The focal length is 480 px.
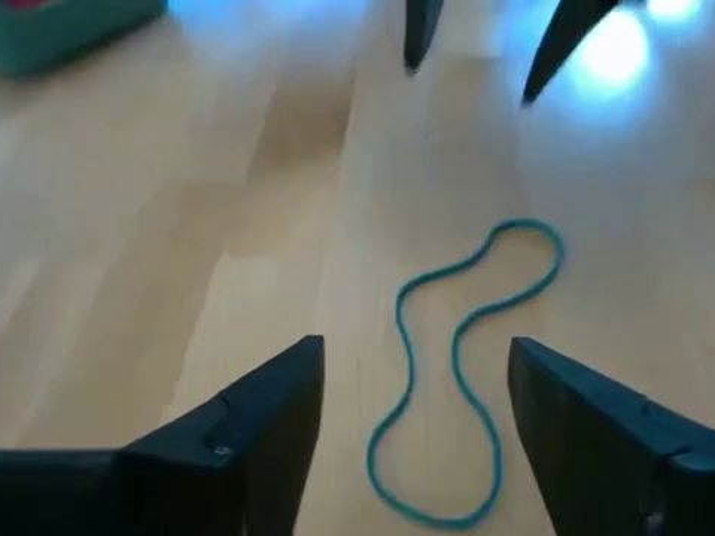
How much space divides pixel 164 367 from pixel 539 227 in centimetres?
16.5

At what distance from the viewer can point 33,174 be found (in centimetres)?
25.8

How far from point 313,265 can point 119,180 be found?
0.391 ft

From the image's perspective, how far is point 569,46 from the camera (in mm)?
198

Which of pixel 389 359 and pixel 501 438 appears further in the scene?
pixel 389 359

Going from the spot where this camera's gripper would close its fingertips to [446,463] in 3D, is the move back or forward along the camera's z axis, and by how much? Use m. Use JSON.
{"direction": "forward", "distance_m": 0.045}

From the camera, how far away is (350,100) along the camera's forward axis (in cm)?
27.9

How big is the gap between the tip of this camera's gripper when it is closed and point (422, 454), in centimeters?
6.3

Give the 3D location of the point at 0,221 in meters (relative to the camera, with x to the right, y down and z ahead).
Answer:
(-0.172, -0.023, 0.238)

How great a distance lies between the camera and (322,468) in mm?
156

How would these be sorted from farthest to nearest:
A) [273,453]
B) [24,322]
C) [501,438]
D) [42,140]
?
[42,140]
[24,322]
[501,438]
[273,453]

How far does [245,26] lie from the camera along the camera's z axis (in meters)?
0.343

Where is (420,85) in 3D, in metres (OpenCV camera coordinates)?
(0.038, -0.108, 0.284)

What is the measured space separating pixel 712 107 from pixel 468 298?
0.626ft

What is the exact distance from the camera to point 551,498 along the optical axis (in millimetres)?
84

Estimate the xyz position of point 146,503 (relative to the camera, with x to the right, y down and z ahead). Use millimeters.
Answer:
(-16, 18, 38)

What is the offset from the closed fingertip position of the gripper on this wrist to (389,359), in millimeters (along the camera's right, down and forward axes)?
(-3, 14, 69)

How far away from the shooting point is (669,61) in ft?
0.931

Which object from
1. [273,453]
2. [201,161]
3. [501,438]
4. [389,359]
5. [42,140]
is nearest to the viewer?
[273,453]

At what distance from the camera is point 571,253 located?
7.93 inches

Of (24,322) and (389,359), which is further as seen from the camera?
(24,322)

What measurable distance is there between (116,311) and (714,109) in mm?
315

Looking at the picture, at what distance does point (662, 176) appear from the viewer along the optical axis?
22.6 cm

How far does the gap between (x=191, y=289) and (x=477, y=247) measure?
0.122m

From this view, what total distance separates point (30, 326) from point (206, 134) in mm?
130

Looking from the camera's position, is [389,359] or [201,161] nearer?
[389,359]

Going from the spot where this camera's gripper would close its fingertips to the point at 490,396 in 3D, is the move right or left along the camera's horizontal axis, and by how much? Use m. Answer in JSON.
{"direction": "right", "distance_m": 0.032}
